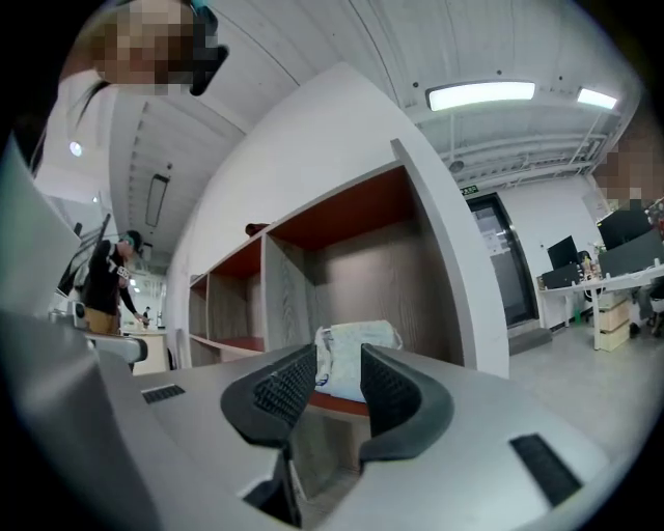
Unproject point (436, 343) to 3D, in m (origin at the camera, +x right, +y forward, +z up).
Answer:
(0.166, 0.212, -0.124)

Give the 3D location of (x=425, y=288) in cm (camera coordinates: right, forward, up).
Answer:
(15.3, 23.7, -3.6)

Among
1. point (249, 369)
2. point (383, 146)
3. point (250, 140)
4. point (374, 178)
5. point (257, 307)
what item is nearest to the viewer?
point (249, 369)

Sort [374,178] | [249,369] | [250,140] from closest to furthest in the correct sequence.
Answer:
[249,369]
[374,178]
[250,140]

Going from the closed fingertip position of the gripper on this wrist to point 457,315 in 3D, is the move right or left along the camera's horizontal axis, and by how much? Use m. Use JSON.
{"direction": "right", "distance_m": 0.114}

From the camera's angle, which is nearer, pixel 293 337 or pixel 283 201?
pixel 293 337

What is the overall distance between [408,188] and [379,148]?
0.255 metres

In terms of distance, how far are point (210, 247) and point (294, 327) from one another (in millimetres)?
1001

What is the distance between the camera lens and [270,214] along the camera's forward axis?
0.534 metres

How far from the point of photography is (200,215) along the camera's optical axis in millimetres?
1364

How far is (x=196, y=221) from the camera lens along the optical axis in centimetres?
144.6

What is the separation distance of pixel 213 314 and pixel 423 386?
537 mm

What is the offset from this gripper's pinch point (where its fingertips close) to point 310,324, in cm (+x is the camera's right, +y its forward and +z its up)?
(-4.2, 20.9, -6.6)

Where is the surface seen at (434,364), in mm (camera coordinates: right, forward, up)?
(53, 67, -51)

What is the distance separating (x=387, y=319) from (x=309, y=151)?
607 mm

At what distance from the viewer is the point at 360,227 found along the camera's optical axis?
11.39 inches

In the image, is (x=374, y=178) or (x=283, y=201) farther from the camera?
(x=283, y=201)

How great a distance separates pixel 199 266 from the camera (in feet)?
3.158

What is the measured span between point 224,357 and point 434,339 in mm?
808

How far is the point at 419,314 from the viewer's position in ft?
0.771

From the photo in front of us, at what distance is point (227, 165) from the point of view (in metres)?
1.227

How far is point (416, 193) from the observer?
155mm

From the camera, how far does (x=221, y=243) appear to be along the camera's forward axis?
765 mm

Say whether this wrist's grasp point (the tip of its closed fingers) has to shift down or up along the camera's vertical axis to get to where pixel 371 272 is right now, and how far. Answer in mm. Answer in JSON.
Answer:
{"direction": "up", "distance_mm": 44}

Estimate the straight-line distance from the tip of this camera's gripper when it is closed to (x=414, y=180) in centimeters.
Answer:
18.0

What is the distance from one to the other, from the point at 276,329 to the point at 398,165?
0.952 ft
